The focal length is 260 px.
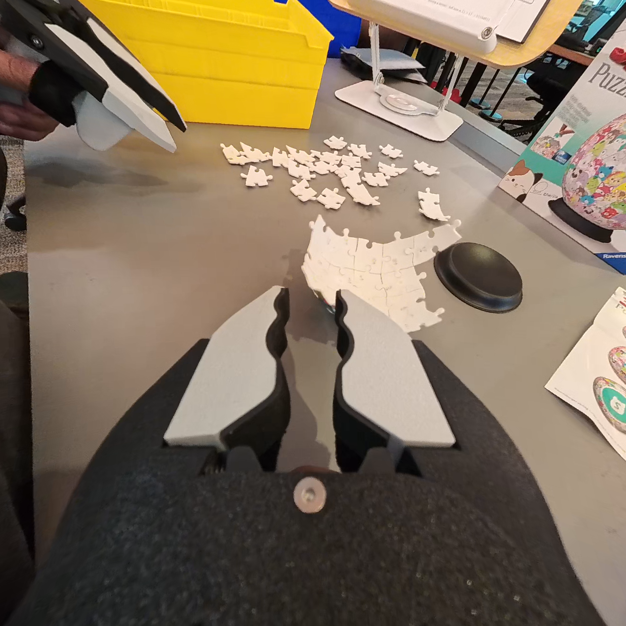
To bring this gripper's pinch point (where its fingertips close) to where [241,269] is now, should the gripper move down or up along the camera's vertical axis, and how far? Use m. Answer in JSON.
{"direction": "up", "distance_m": 0.027}

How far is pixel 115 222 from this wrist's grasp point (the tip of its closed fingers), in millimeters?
207

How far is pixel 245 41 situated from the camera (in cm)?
29.2

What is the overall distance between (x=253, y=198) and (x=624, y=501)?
377 millimetres

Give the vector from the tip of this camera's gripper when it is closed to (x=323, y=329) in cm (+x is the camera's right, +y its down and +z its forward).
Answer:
(0.9, 2.3, 6.3)

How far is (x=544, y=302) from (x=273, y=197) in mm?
301

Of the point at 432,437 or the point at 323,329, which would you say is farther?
the point at 323,329

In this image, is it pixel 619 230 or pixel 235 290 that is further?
pixel 619 230

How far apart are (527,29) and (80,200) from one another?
54.1cm

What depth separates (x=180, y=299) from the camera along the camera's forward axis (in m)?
0.200

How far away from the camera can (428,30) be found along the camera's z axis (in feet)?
1.154

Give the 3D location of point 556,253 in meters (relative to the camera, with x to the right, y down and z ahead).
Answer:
(0.294, -0.072, 0.317)

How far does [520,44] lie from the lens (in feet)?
1.086

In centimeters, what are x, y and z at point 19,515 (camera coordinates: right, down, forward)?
(-13.7, 9.5, 12.3)

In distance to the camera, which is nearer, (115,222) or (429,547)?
(429,547)

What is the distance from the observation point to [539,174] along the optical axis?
1.136 ft

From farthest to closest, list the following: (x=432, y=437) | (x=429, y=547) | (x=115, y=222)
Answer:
(x=115, y=222) > (x=432, y=437) > (x=429, y=547)

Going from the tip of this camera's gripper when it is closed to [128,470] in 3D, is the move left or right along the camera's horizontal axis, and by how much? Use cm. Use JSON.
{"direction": "left", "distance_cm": 3.9}

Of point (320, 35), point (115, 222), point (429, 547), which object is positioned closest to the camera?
point (429, 547)

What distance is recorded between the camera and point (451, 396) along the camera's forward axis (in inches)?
2.88

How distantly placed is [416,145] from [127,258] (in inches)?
17.59

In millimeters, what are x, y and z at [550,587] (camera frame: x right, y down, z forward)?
(38, 44, 42)

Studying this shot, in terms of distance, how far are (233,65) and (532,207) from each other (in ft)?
1.398

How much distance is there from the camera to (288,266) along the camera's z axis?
0.776 ft

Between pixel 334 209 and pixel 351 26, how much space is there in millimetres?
679

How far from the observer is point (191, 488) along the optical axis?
0.050 meters

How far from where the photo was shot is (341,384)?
76mm
